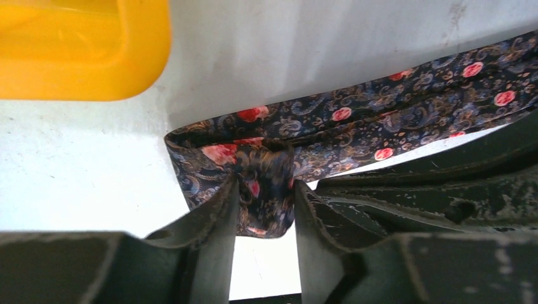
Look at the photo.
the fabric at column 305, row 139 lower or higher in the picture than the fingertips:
Higher
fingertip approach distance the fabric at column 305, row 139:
3.4 centimeters
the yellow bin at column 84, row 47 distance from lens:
7.3 centimeters
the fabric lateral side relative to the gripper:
Right
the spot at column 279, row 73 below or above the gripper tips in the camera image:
Above
